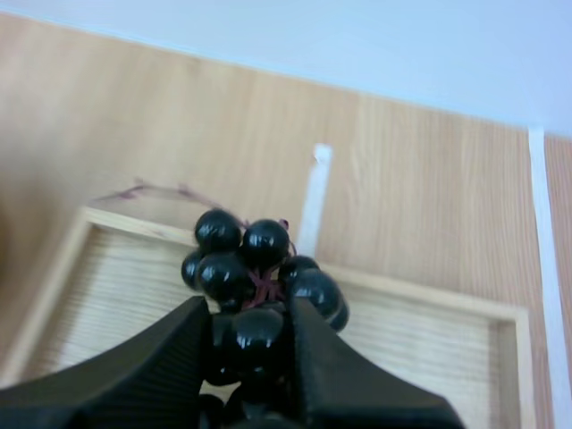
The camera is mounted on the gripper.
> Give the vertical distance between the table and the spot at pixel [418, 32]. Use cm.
~5.9 cm
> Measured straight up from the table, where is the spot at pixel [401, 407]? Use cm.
~15.7 cm
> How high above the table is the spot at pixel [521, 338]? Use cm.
~2.3 cm
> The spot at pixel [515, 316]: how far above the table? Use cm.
~2.3 cm
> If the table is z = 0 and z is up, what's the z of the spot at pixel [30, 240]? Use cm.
~0.0 cm
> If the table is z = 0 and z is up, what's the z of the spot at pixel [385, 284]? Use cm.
~2.3 cm
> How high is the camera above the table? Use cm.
~21.0 cm
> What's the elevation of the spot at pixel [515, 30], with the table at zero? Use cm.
~7.3 cm
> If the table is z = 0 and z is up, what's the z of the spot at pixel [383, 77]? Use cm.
~1.8 cm
